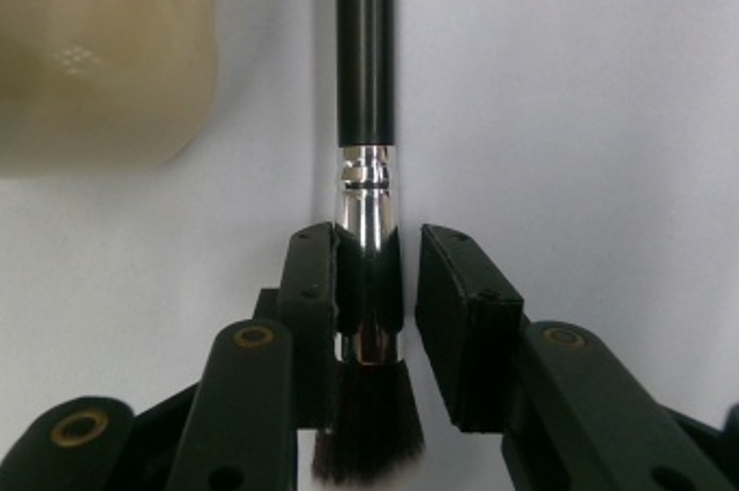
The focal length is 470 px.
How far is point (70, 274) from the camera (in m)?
0.119
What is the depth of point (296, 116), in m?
0.107
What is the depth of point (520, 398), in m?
0.069
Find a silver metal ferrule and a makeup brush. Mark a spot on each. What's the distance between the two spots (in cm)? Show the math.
Silver metal ferrule: pixel (370, 298), depth: about 9.1 cm
Makeup brush: pixel (370, 442), depth: about 9.1 cm
Gap in the image plane: about 2.8 cm
Depth gap = 9.1 - 9.1 = 0.0 cm
Total distance = sqrt(gap in the image plane^2 + depth gap^2) = sqrt(2.8^2 + 0.0^2) = 2.8 cm
